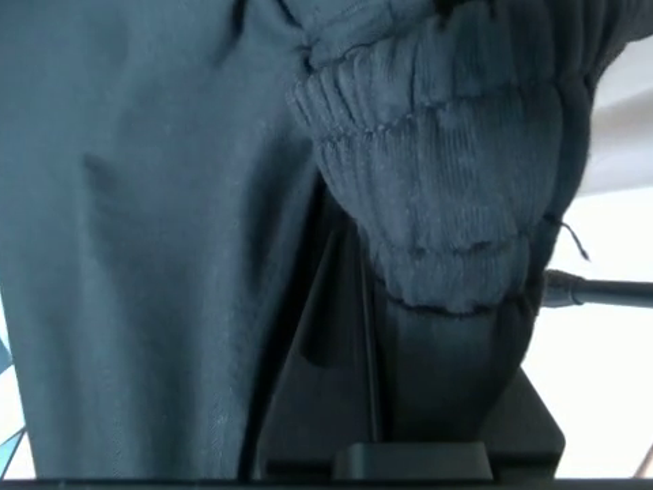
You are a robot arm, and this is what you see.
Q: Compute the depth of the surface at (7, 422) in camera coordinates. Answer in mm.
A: ~725 millimetres
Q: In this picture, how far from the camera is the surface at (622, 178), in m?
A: ~0.528 metres
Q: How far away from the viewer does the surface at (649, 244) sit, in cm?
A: ~54.9 centimetres
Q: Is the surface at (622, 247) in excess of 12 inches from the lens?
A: yes
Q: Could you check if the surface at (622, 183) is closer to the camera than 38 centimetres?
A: no
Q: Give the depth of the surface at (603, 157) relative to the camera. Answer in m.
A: ~0.565 metres
